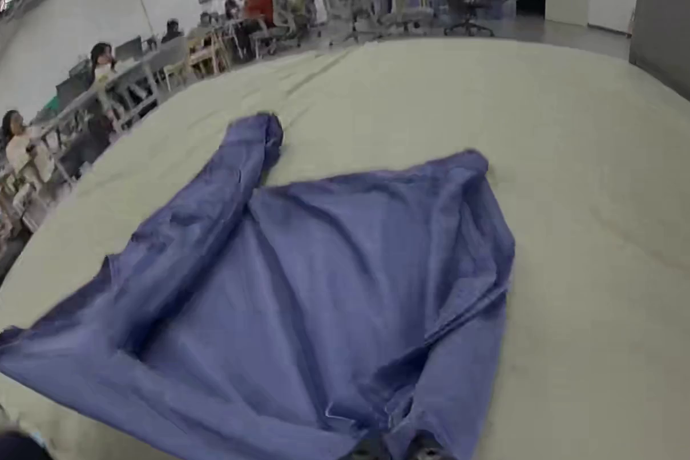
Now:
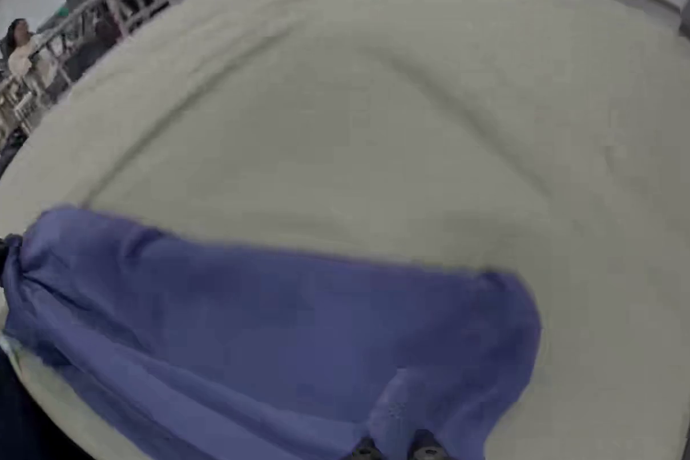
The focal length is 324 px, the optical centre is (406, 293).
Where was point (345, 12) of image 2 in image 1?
[335, 107]
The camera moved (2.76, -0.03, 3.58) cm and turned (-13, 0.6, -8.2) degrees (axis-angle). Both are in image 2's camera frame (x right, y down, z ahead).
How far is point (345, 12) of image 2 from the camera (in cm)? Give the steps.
Match in image 1: (335, 107)
Lens distortion: too large to triangulate
Depth by eye ≈ 43.4 cm
